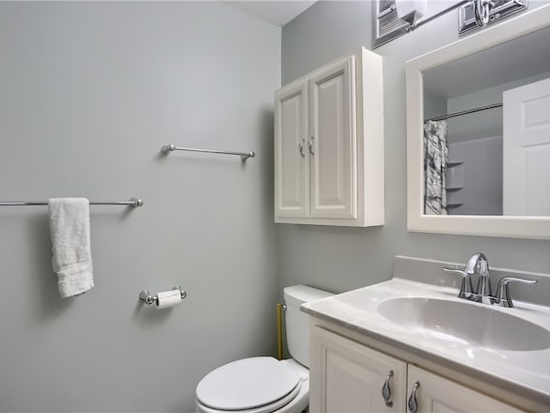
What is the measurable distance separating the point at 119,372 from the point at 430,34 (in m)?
2.01

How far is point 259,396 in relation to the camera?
1.22 meters

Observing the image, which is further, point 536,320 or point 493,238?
point 493,238

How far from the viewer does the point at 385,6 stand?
4.51 ft

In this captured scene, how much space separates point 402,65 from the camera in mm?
1325

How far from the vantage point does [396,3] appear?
4.03ft

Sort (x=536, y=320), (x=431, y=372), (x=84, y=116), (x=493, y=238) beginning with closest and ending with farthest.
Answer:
1. (x=431, y=372)
2. (x=536, y=320)
3. (x=493, y=238)
4. (x=84, y=116)

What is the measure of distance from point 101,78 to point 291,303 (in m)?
1.42

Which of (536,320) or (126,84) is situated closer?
(536,320)

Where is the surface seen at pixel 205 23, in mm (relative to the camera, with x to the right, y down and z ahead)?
(-384, -1011, 1676)

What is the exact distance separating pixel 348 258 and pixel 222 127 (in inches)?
39.2

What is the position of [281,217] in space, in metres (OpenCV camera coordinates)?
(0.04, 0.06, 1.71)

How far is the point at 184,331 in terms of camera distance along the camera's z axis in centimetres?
160

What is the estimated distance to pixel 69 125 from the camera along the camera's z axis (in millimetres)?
1305

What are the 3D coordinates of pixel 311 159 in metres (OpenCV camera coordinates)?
(0.18, -0.24, 1.53)

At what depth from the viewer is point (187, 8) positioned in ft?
5.29

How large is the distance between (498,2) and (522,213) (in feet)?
2.33

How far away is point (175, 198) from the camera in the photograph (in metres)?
1.57

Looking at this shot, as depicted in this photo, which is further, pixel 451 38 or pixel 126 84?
pixel 126 84

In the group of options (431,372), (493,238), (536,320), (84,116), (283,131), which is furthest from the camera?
(283,131)

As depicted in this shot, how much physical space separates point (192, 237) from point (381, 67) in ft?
4.04

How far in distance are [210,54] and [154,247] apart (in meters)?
1.10

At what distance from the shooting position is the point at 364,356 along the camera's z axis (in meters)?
0.86
